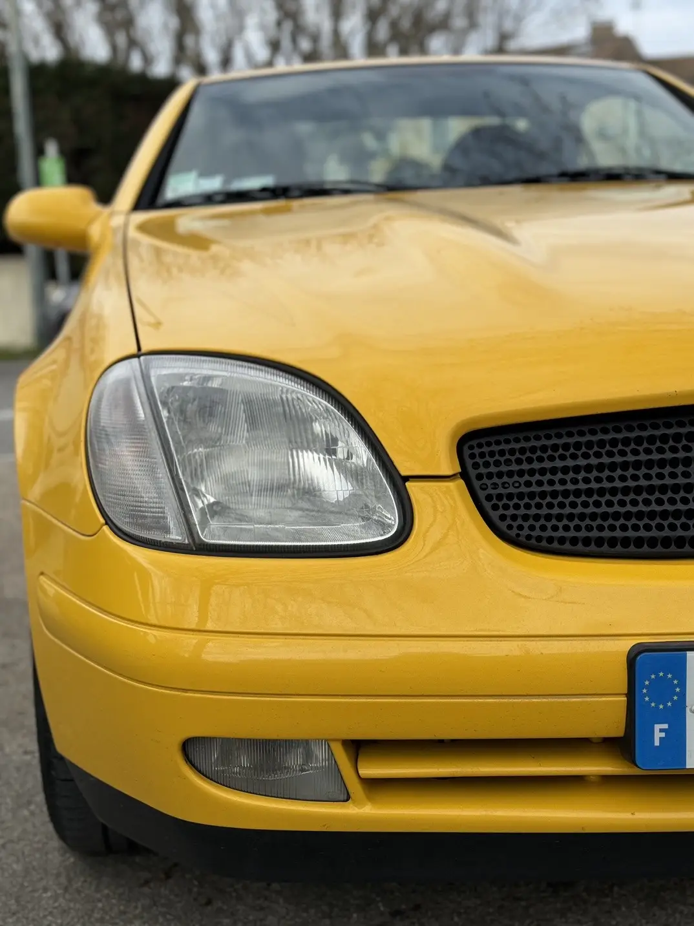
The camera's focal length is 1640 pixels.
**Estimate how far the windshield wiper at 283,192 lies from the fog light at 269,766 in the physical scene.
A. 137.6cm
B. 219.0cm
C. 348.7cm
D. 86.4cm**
A.

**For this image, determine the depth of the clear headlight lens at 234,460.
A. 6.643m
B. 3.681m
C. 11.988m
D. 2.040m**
D.

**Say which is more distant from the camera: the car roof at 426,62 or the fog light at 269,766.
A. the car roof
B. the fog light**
A.

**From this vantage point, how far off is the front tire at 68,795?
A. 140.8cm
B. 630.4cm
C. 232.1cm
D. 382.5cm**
C.

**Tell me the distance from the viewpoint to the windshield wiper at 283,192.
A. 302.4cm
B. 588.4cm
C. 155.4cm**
A.

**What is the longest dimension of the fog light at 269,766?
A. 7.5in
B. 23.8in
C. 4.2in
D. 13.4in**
A.

